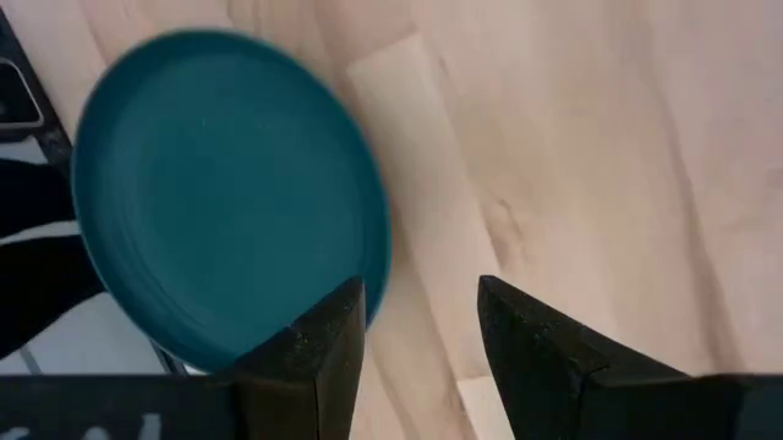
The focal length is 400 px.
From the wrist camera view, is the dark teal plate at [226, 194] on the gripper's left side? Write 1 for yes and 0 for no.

1

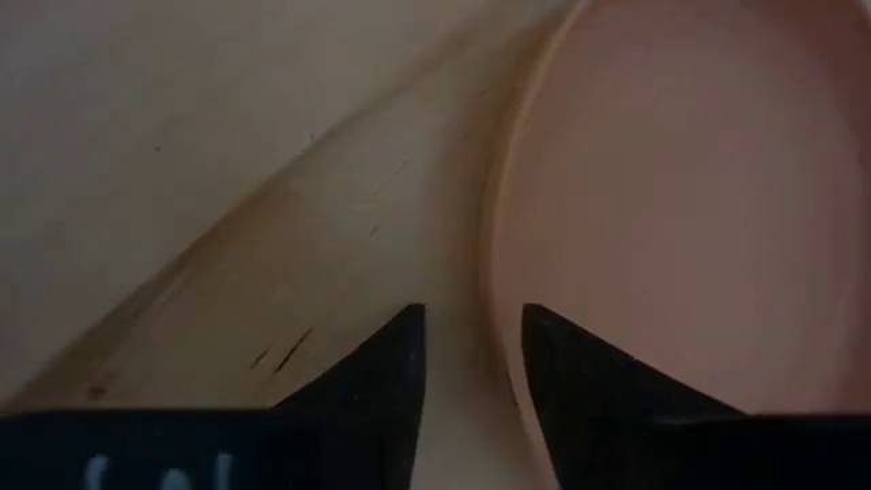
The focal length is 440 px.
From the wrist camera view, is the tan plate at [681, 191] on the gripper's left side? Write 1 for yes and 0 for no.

0

